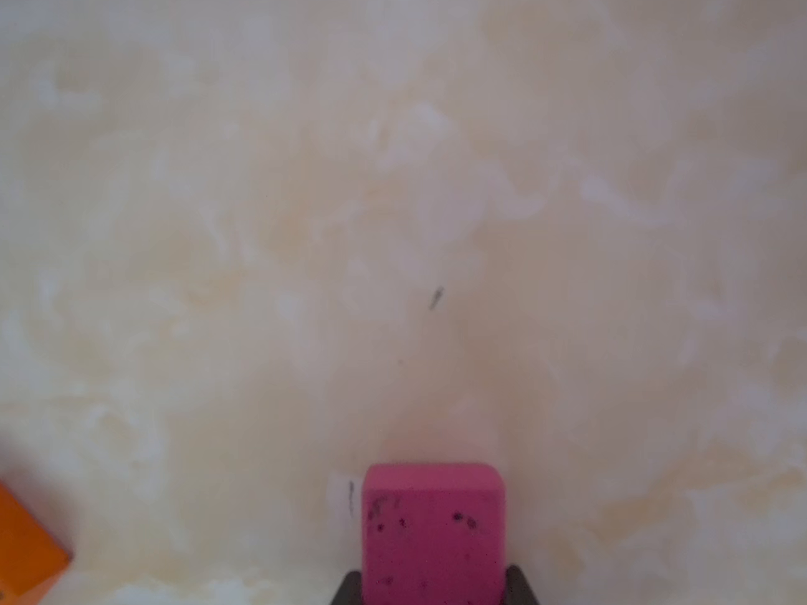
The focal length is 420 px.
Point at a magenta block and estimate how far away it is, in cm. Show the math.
Position in the image: (434, 563)
Edges: (362, 596), (501, 596)
Span in the image = 501 - 362 = 139 px
Actual span: about 2.7 cm
Distance = focal length * actual span / span in the image = 420 * 2.7 / 139 = 8.2 cm
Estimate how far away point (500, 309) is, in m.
0.10
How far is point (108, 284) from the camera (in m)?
0.10
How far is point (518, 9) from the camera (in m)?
0.09
